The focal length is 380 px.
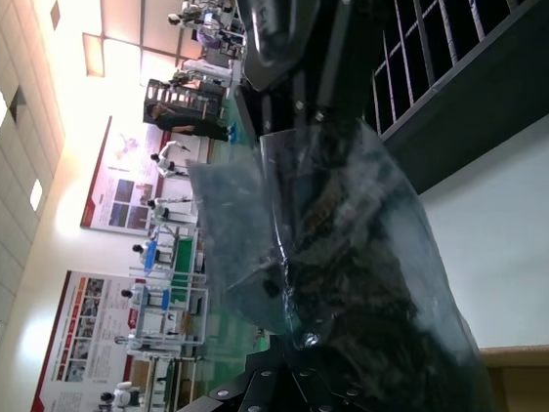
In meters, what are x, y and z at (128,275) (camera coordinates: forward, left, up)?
(6.855, 2.643, -1.264)

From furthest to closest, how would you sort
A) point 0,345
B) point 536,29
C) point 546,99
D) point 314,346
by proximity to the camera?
point 0,345 > point 546,99 > point 536,29 > point 314,346

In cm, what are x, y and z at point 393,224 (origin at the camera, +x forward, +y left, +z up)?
(18.9, -5.8, -0.9)

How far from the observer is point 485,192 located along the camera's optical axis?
497 mm

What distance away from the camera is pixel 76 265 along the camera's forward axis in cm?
682.2

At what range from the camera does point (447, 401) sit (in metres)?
0.168

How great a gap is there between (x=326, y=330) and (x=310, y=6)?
0.161 metres

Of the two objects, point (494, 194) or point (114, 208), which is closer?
point (494, 194)

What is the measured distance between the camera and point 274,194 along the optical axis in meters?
0.183

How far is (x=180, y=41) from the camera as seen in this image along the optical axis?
24.227 feet

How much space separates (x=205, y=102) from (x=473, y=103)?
6.975 m

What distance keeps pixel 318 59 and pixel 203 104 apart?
7091 millimetres

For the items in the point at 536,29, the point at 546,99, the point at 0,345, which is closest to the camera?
the point at 536,29

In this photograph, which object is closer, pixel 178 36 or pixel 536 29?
pixel 536 29

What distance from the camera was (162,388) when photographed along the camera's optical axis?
5.904 meters

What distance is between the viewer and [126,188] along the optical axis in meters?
7.358

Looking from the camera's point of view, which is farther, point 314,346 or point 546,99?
point 546,99

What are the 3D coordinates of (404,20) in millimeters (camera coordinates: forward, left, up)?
(532, -180, 258)

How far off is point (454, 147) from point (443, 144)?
0.065 feet

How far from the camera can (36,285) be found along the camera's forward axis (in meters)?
6.576

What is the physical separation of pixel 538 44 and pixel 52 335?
24.778 ft

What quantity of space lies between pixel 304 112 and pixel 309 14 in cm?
5.0

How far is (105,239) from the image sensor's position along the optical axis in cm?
706.8
